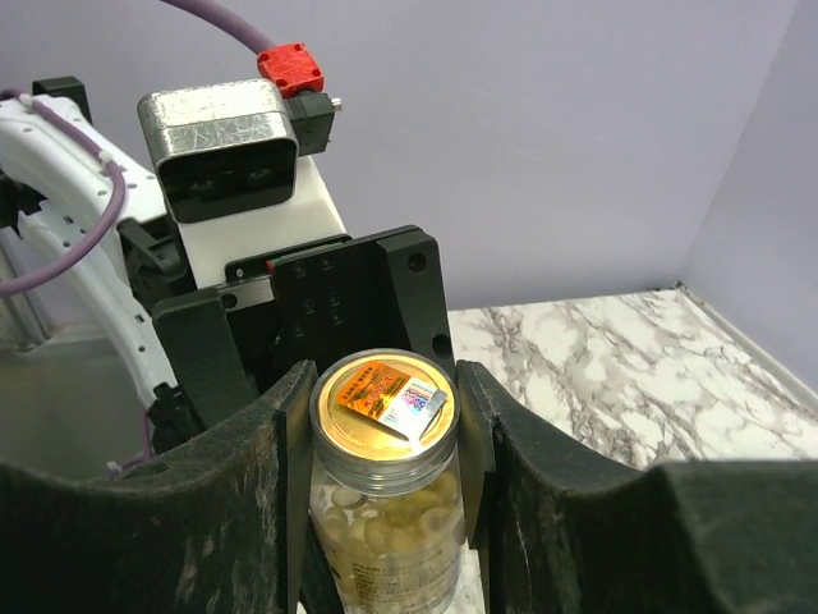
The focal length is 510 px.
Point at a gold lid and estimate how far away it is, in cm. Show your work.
Position in the image: (350, 431)
Opposite edges: (316, 406), (455, 406)
Apparent span = 455 - 316 = 139 px
True span: about 3.6 cm
Depth = focal length * true span / apparent span = 510 * 3.6 / 139 = 13.2 cm
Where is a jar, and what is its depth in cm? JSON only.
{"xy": [385, 409], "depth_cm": 12.9}
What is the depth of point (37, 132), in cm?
35.3
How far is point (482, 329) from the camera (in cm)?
75.3
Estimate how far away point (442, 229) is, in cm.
74.0
